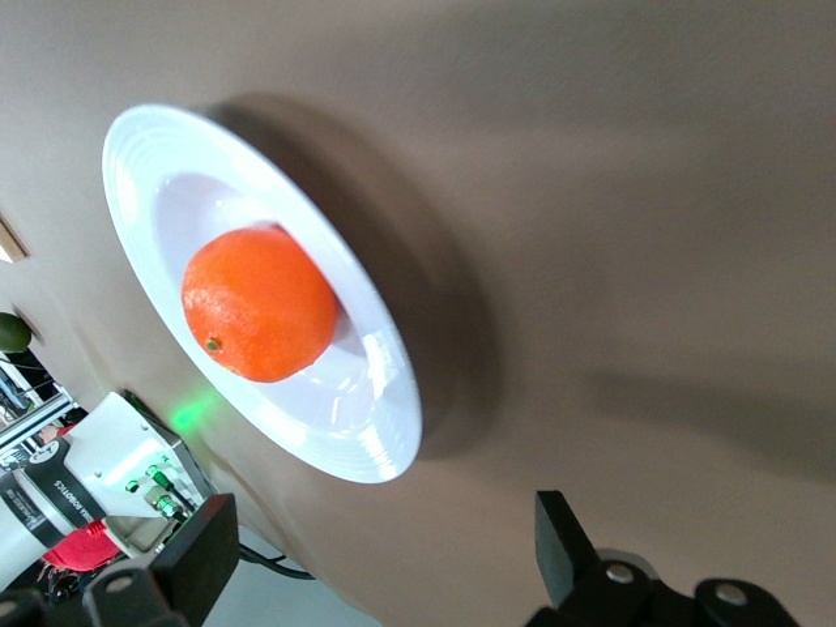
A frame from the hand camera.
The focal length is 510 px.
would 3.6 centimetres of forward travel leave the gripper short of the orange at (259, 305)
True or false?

True

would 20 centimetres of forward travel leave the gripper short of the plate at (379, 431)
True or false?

False

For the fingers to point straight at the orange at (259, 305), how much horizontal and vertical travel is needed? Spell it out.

Left by six centimetres / up by six centimetres

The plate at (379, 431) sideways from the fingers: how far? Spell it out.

Left by one centimetre

